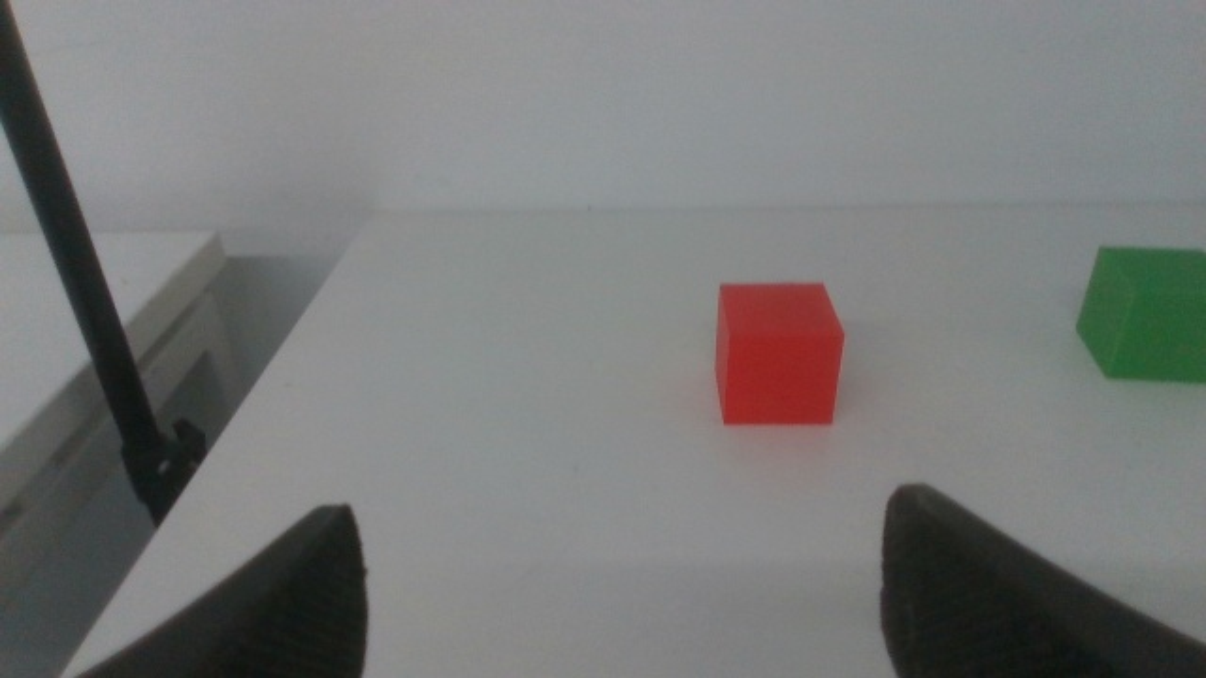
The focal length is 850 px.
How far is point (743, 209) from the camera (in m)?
0.646
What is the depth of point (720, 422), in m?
0.412
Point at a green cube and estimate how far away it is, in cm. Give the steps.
Pixel: (1140, 326)
Edges: (1141, 249), (1141, 377)
Span in pixels = 377 − 249 = 128 px
Real span ≈ 6.5 cm
Distance = focal length × real span / span in pixels = 850 × 6.5 / 128 = 43.2 cm
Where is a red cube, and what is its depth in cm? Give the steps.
Pixel: (781, 338)
Edges: (780, 285), (780, 422)
Span in pixels = 422 − 285 = 137 px
Real span ≈ 6.6 cm
Distance = focal length × real span / span in pixels = 850 × 6.6 / 137 = 40.9 cm
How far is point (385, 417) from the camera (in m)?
0.426
